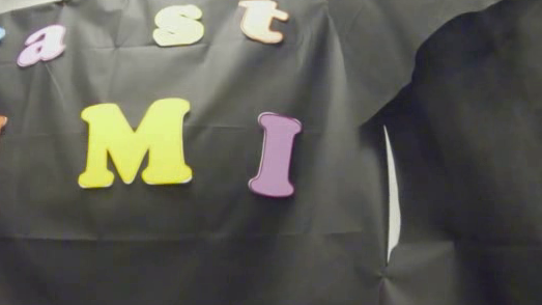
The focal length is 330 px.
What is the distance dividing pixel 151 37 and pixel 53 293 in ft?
3.760

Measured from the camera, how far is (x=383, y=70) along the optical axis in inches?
35.44

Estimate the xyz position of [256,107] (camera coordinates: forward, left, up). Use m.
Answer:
(1.136, 0.046, 0.178)

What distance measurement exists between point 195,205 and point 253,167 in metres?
0.237

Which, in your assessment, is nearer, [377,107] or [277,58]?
[377,107]

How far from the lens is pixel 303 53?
4.011 feet

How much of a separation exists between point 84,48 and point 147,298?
1.101 metres

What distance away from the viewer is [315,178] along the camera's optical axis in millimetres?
1100

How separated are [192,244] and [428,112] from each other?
0.845 m

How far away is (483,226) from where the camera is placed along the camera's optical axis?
1.896 ft

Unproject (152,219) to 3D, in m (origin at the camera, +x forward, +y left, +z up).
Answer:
(1.017, 0.383, -0.243)

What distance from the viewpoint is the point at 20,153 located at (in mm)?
957

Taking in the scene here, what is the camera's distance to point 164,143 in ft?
3.444

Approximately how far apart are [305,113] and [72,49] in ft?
3.070

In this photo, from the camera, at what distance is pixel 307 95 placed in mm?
1179

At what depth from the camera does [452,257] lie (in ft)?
2.176

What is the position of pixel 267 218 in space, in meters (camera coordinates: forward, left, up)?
(1.070, 0.008, -0.244)

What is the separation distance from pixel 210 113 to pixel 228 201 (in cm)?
34.1

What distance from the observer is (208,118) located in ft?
3.604

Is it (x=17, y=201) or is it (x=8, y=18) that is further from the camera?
(x=8, y=18)
